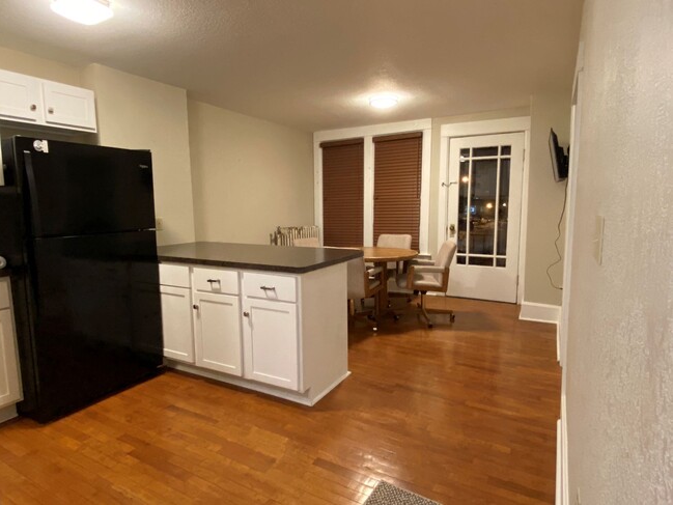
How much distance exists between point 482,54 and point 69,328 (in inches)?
134

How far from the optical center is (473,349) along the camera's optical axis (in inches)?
129

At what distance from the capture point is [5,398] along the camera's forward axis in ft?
7.17

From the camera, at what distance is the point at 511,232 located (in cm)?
474

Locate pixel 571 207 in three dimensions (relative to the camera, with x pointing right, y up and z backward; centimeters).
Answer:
(167, 32, -271)

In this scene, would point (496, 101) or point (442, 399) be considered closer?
point (442, 399)

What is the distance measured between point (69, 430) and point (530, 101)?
4.88 metres

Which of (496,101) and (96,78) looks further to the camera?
(496,101)

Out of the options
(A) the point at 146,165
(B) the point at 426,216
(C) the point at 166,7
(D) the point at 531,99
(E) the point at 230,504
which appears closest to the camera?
(E) the point at 230,504

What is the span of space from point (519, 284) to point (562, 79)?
7.80ft

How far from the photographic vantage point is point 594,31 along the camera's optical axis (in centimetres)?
134

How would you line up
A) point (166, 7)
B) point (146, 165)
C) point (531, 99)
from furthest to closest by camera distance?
point (531, 99)
point (146, 165)
point (166, 7)

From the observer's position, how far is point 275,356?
2406 millimetres

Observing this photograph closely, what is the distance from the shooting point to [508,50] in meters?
2.79

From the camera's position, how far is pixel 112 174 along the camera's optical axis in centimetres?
251

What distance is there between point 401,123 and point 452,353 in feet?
10.6

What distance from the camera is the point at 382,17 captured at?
228 centimetres

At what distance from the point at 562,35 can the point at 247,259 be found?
2.59 meters

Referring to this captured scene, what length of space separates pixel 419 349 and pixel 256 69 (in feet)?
8.91

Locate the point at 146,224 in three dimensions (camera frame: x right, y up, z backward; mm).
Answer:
(-1374, 202, -2754)

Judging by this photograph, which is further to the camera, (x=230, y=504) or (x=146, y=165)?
(x=146, y=165)

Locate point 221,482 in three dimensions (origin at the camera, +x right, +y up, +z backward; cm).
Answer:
(-53, -105, -174)

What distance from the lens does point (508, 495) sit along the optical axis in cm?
164
